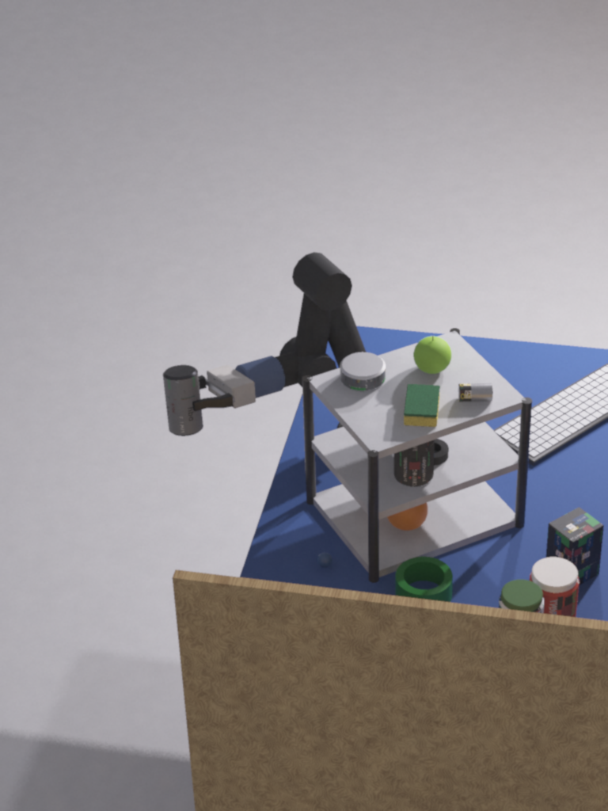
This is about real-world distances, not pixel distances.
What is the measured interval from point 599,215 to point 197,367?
1566mm

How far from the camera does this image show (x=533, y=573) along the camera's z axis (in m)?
3.152

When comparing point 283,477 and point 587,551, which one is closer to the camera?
point 587,551

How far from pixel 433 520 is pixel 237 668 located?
0.627 metres

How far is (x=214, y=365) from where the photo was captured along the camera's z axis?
5377 millimetres

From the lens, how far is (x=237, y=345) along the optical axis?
5.457 m

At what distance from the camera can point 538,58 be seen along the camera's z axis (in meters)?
6.971

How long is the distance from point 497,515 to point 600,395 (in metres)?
0.455

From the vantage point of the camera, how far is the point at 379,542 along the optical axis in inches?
133.15

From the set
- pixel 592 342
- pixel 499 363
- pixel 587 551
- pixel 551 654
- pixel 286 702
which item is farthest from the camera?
pixel 592 342

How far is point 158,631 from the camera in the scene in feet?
14.652

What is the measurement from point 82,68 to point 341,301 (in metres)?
3.934

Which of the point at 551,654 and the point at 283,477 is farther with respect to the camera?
the point at 283,477

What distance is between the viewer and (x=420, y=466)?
3.256m

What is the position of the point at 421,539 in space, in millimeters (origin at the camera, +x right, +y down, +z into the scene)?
(225, 257, 3386)

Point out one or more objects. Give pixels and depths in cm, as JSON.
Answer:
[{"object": "box", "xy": [577, 542], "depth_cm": 322.0}]

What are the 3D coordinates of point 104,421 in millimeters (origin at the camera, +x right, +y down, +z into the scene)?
(-583, 47, 5168)

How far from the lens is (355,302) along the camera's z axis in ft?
18.475
